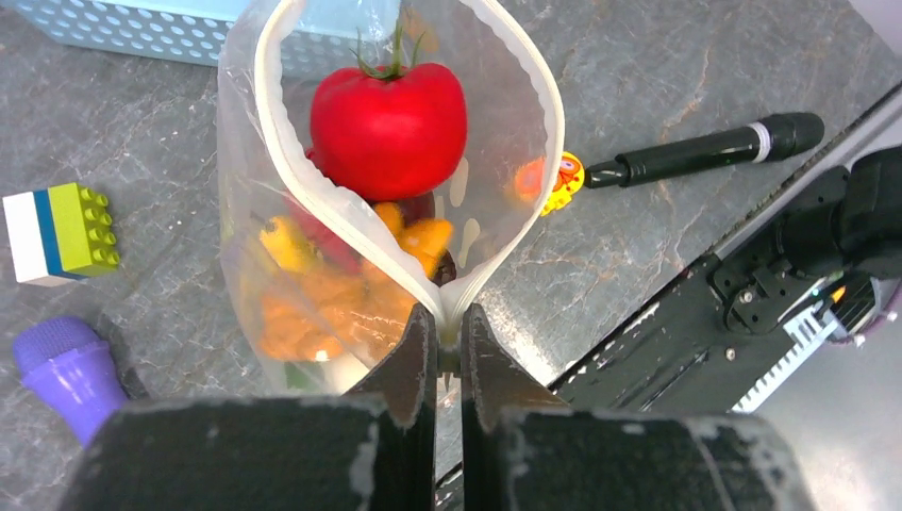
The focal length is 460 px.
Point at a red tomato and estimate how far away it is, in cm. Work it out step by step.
Pixel: (386, 122)
Endpoints: (311, 138), (466, 128)
Apparent size = √((466 - 311)² + (138 - 128)²) = 155 px
Physical size ≈ 7.7 cm
Distance from the camera = focal length · physical size / apparent size = 460 · 7.7 / 155 = 22.9 cm
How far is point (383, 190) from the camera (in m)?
0.231
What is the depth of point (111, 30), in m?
0.349
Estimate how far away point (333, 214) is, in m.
0.137
